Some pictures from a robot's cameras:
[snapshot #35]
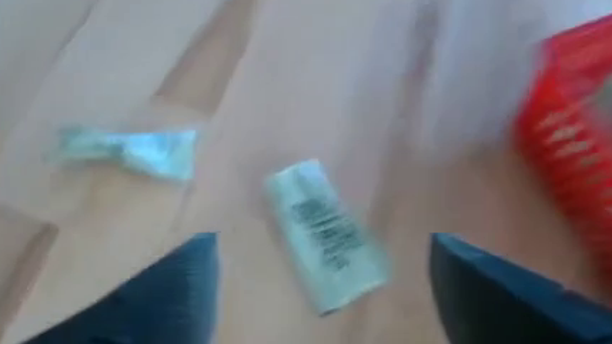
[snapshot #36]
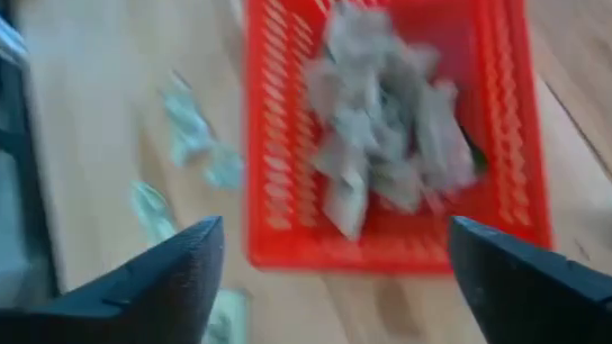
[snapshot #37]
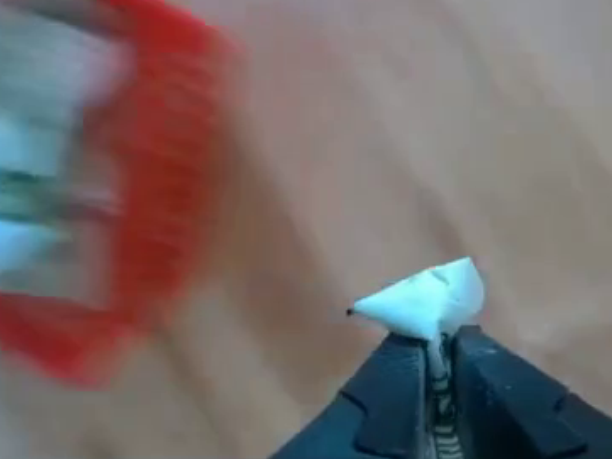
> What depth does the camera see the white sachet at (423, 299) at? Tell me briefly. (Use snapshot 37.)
Roughly 0.101 meters.
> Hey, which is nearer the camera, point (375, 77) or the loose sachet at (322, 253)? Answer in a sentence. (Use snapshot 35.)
The loose sachet at (322, 253) is closer.
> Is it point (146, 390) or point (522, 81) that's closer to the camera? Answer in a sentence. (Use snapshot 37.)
The closer one is point (522, 81).
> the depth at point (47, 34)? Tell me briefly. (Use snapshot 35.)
Close to 0.226 meters.
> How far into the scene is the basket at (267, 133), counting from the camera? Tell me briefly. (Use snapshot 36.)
About 0.176 meters.
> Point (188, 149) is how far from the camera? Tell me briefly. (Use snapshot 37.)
About 0.182 meters from the camera.
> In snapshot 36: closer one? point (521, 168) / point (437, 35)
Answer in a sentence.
Point (521, 168) is nearer.
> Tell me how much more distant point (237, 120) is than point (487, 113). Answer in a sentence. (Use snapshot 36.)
Depth difference is 0.072 meters.
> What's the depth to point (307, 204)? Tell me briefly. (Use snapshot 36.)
Maybe 0.190 meters.
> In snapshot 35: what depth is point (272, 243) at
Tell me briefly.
Looks like 0.198 meters.
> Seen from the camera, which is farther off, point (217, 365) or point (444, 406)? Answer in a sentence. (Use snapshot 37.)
It would be point (217, 365).
